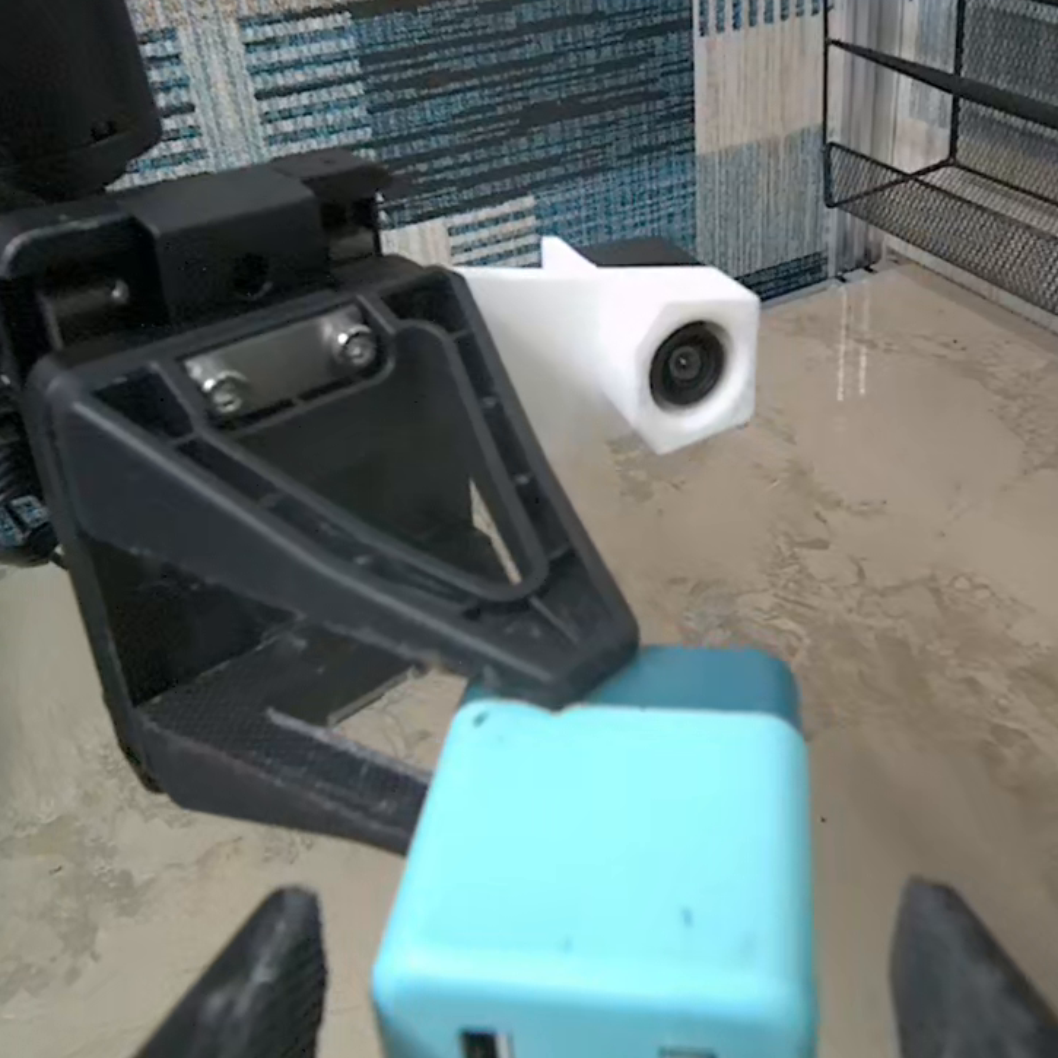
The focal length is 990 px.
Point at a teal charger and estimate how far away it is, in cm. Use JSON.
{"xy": [593, 955], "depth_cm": 8.7}
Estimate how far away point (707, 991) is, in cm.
8.5
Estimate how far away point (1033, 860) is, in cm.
37.3
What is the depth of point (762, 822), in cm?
9.8
